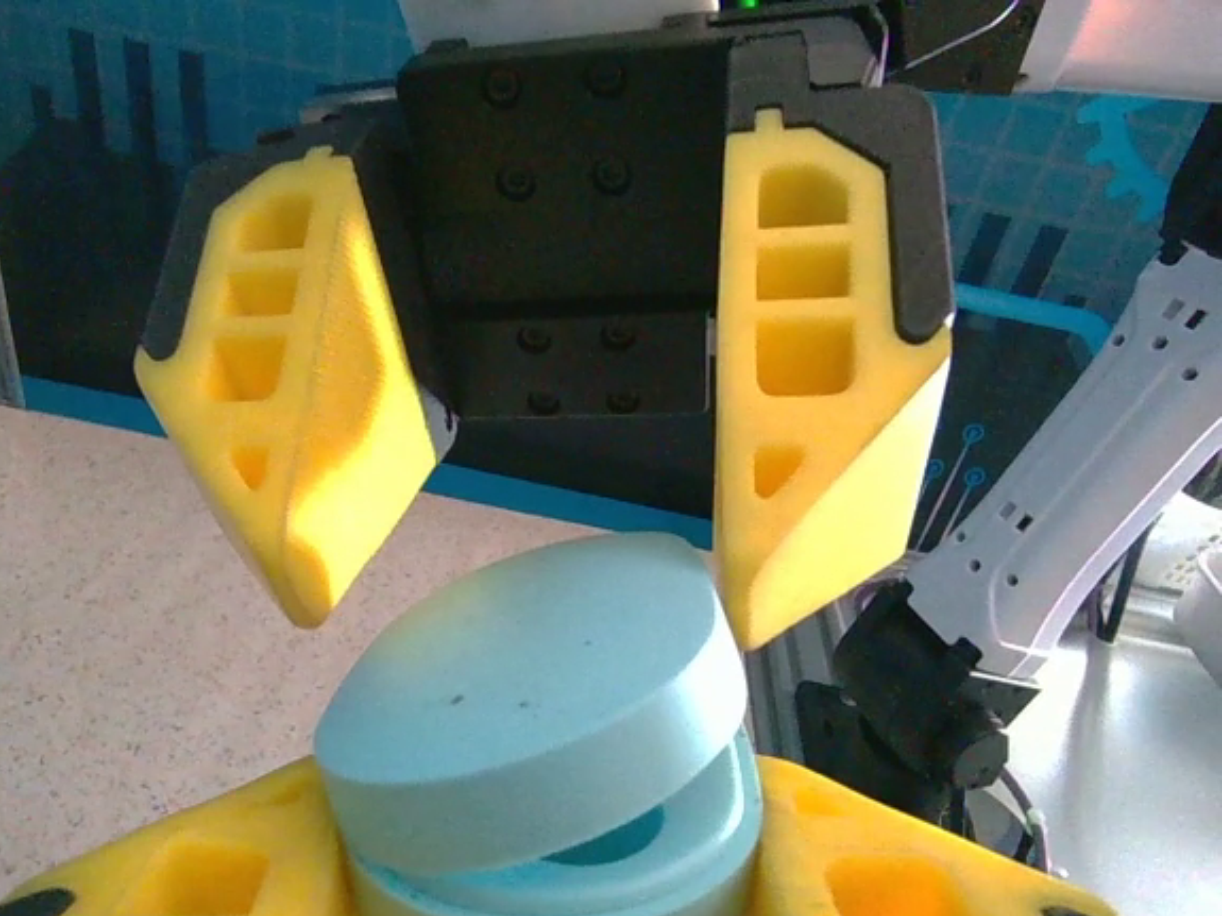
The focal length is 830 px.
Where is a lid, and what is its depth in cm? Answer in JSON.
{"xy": [564, 685], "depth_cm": 6.7}
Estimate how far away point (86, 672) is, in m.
0.487
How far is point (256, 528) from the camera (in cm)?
9.4
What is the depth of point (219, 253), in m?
0.113
